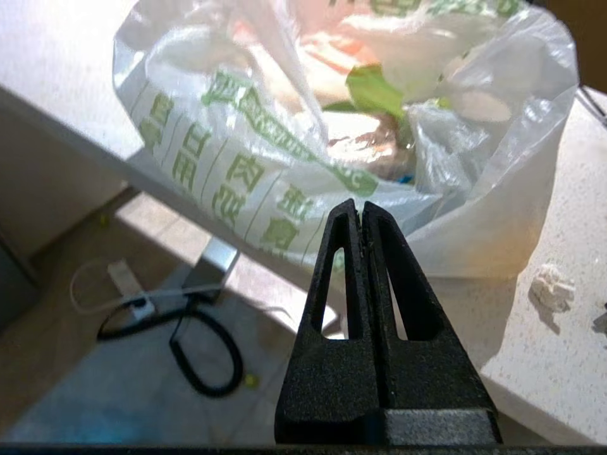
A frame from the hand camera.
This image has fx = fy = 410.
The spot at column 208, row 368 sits 45 in from the camera.
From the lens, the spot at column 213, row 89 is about 14 in away.
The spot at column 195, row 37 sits 15 in from the camera.
